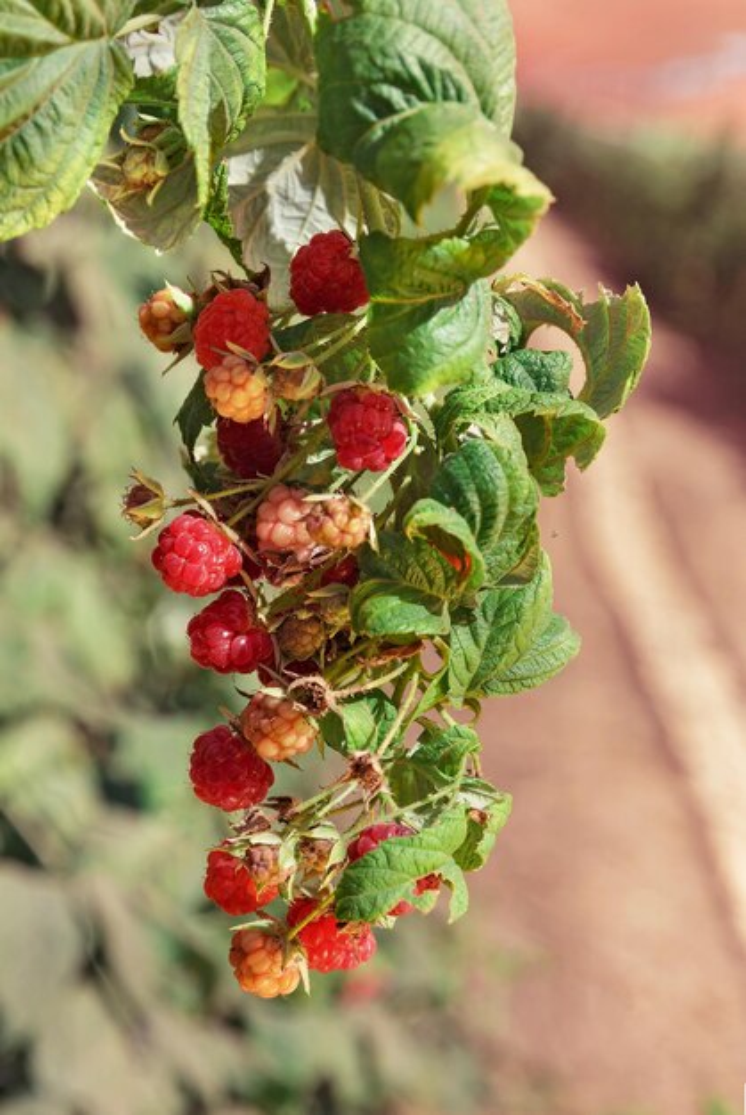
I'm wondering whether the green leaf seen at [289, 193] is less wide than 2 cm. No.
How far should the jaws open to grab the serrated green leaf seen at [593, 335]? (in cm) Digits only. 3.3
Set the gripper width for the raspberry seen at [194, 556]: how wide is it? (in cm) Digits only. 1.8
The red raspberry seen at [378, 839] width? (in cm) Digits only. 1.9
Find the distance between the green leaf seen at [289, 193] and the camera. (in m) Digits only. 0.559
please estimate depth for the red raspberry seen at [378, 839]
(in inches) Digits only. 20.7
